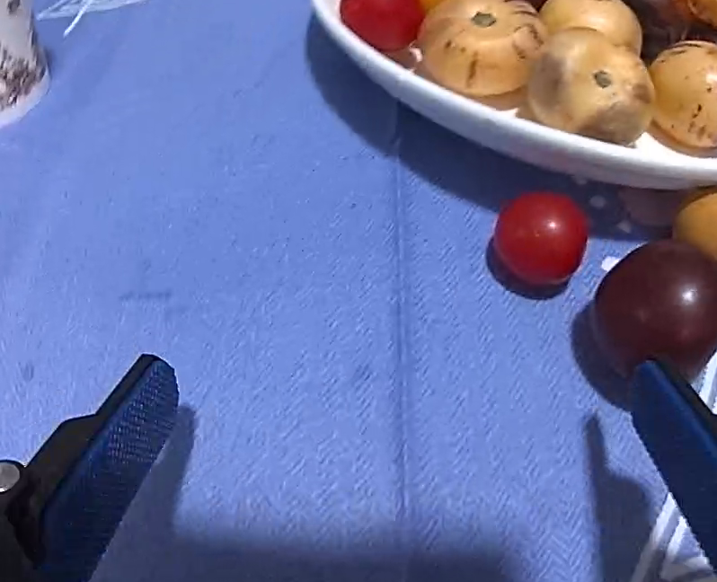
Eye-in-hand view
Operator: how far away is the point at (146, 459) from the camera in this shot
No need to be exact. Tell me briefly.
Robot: Maybe 10 centimetres.
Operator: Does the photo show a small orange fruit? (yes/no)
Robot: Yes.
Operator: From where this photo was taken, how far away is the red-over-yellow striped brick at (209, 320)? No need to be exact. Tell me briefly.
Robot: I can't find the red-over-yellow striped brick in this picture.
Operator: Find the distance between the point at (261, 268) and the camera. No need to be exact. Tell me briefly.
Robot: Around 17 centimetres.
